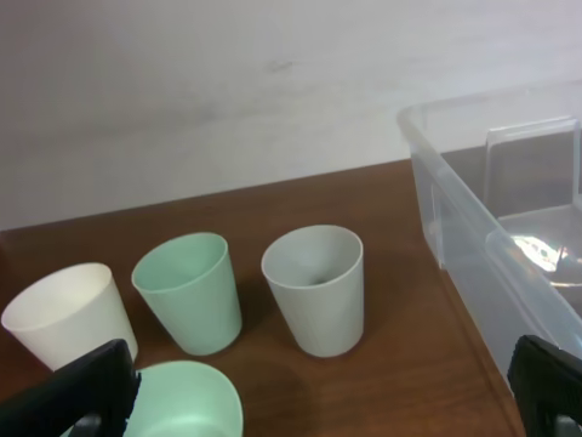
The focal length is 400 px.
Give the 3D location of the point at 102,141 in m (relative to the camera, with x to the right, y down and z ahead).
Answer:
(-0.283, -0.116, 0.621)

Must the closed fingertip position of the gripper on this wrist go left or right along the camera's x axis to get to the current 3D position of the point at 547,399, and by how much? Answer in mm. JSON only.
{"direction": "right", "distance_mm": 45}

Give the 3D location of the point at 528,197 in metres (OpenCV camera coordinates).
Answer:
(0.256, -0.023, 0.401)

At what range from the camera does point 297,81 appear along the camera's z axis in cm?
56.6

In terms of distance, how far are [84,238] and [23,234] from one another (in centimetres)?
13.7

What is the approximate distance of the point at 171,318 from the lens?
312 mm

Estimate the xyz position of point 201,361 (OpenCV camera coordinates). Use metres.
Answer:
(-0.075, 0.121, 0.340)

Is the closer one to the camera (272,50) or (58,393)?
(58,393)

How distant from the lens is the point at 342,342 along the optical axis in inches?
11.81

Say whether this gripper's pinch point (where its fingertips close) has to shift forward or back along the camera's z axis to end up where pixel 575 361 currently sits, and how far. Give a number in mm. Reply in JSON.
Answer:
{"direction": "back", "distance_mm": 23}

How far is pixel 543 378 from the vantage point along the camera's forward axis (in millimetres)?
77

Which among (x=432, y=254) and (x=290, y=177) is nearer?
(x=432, y=254)

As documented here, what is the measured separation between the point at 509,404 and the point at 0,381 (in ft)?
1.404

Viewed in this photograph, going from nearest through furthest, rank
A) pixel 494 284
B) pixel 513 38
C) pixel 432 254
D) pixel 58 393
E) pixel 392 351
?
pixel 58 393
pixel 494 284
pixel 392 351
pixel 432 254
pixel 513 38

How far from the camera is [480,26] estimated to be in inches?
20.35

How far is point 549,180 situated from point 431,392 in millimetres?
271

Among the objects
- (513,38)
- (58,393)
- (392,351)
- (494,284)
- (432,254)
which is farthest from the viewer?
(513,38)

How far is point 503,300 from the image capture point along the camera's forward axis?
0.206 metres

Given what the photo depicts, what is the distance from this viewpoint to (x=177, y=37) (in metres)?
0.545

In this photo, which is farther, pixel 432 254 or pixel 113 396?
pixel 432 254

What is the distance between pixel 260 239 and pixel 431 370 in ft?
0.887

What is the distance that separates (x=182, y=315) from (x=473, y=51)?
511mm

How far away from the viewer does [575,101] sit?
360 millimetres

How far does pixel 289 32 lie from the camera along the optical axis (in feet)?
1.758

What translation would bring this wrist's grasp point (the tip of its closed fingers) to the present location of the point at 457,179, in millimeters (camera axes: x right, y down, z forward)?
(95, -58, 140)

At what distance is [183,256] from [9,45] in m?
0.436

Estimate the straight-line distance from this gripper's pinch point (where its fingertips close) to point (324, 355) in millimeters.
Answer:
225
